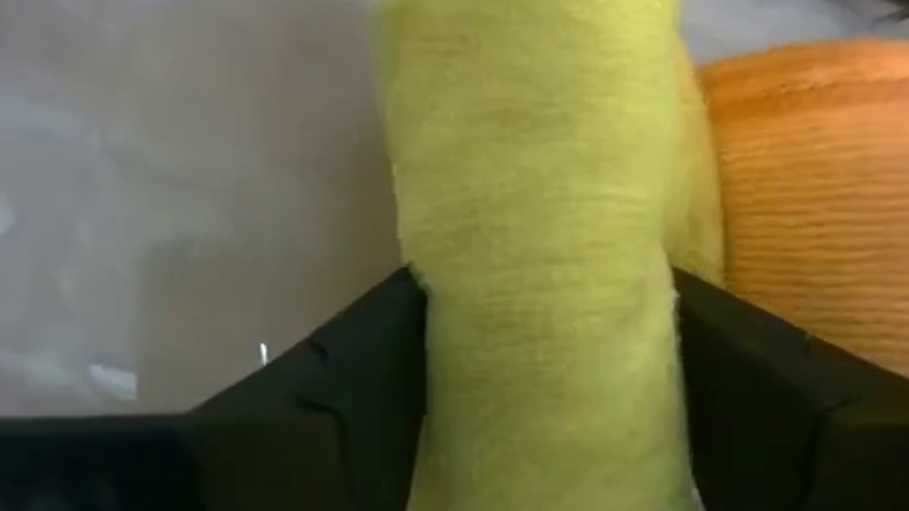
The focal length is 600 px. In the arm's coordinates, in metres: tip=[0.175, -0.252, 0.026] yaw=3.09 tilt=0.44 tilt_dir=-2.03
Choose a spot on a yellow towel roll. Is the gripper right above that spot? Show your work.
Yellow towel roll: at (537, 170)
Spot straight below the gripper: (555, 285)
Offset right in the image ≈ -0.010 m
Offset up in the image ≈ 0.020 m
Image right, in the arm's axes = (cos(yaw), sin(yaw)) = (cos(3.09), sin(3.09)) = (-0.999, 0.052)
Image up, in the arm's axes = (-sin(yaw), cos(yaw)) = (-0.052, -0.999)
Move = offset right · image right + offset up · image up = -0.010 · (-0.999, 0.052) + 0.020 · (-0.052, -0.999) = (0.009, -0.021) m
Target = tip + move = (0.175, -0.252) + (0.009, -0.021) = (0.184, -0.273) m
Distance to move = √(0.009² + (-0.021)²) = 0.023 m
Lined up (within 0.02 m)? 0.023 ≥ 0.02, so no
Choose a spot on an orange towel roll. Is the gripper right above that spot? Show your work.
Orange towel roll: at (908, 205)
Spot straight below the gripper: (555, 285)
Offset right in the image ≈ 0.052 m
Offset up in the image ≈ 0.015 m
Image right, in the arm's axes = (cos(yaw), sin(yaw)) = (cos(3.09), sin(3.09)) = (-0.999, 0.052)
Image up, in the arm's axes = (-sin(yaw), cos(yaw)) = (-0.052, -0.999)
Move = offset right · image right + offset up · image up = 0.052 · (-0.999, 0.052) + 0.015 · (-0.052, -0.999) = (-0.053, -0.012) m
Target = tip + move = (0.175, -0.252) + (-0.053, -0.012) = (0.122, -0.264) m
Distance to move = √((-0.053)² + (-0.012)²) = 0.054 m
Lined up (within 0.02 m)? 0.054 ≥ 0.02, so no
